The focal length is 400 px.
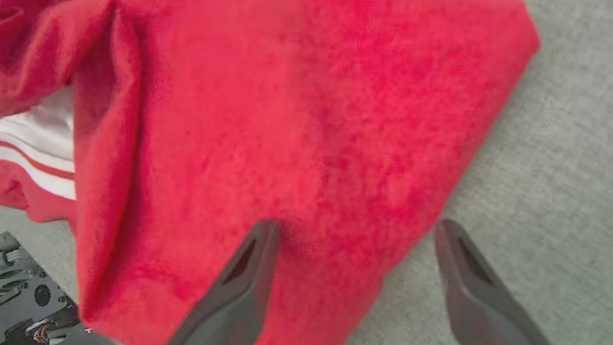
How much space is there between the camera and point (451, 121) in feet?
0.384

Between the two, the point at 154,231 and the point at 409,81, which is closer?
the point at 409,81

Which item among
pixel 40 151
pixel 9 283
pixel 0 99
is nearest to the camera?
pixel 0 99

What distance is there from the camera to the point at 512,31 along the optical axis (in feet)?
0.353

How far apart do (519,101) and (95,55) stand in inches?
5.96

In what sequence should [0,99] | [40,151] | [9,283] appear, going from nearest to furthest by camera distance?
[0,99] → [40,151] → [9,283]

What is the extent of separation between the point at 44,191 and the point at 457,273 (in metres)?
0.182

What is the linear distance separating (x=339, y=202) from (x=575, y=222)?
73mm

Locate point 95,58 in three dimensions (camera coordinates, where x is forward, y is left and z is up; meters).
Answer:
(0.158, 0.078, 0.042)

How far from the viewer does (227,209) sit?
144 mm

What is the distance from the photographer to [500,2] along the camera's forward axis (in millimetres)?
109

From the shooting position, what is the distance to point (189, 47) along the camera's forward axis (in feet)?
0.489

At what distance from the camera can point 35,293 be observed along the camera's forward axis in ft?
1.577

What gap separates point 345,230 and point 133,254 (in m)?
0.090

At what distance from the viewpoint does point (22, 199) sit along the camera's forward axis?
0.205 m

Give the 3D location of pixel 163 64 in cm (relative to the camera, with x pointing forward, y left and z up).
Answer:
(15.4, 5.2, 3.9)

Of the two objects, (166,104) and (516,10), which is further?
(166,104)

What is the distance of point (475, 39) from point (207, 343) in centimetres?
10.4

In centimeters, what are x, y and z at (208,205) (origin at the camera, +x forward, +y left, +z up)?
(14.8, 3.6, -1.2)

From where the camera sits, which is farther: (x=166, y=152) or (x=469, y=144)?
(x=166, y=152)

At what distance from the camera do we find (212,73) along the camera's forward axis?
0.146 m

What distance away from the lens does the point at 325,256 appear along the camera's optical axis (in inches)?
4.94

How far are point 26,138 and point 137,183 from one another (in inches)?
2.35
